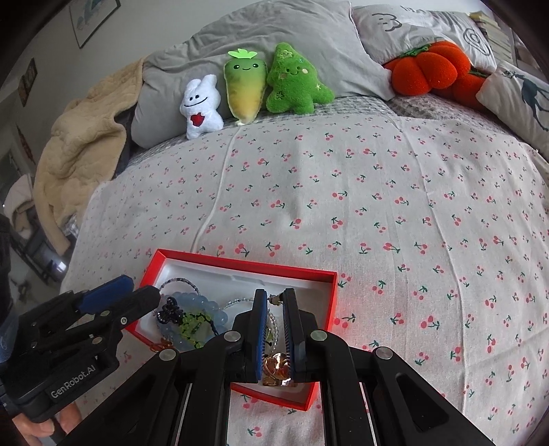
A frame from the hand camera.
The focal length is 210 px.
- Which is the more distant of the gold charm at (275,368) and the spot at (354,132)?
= spot at (354,132)
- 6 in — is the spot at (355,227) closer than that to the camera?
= No
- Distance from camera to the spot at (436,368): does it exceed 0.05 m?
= Yes
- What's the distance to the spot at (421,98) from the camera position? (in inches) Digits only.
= 15.4
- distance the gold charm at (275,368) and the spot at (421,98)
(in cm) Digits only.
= 69.7
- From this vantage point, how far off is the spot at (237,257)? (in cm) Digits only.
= 22.1
